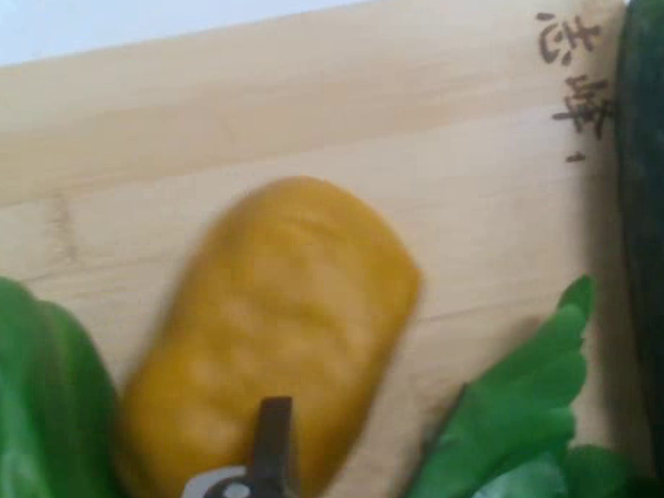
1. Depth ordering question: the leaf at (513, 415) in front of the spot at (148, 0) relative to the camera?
yes
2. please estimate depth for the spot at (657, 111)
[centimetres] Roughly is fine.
23 cm
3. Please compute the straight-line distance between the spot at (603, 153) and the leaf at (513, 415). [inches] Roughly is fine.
3 in
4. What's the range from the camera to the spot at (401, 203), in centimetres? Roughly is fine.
26 cm
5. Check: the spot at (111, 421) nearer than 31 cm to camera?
yes
